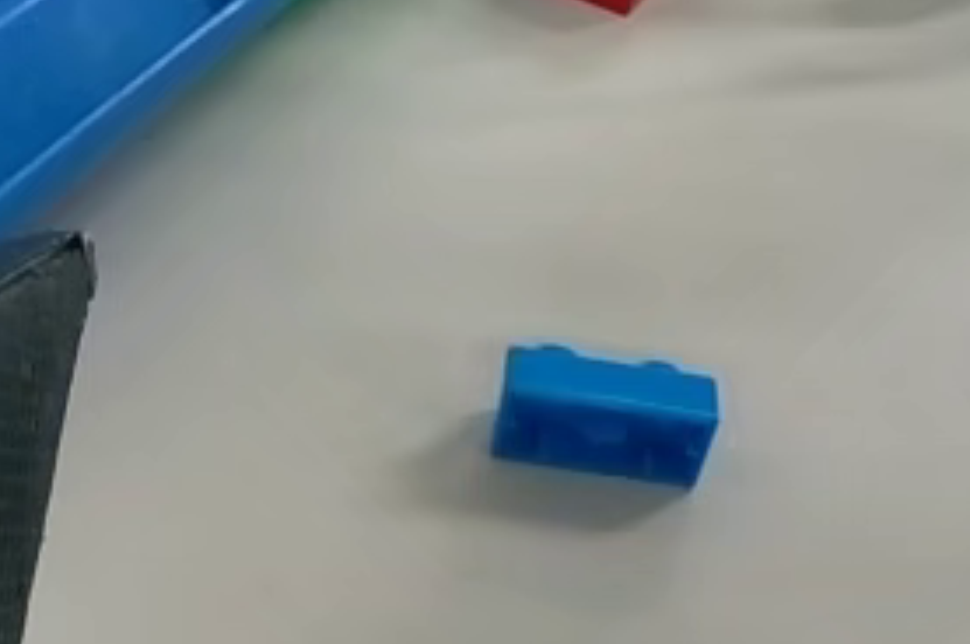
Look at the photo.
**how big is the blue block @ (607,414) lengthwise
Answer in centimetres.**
3 centimetres

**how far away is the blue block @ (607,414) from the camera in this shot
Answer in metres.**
0.21 metres

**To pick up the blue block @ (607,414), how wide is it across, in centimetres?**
2 centimetres

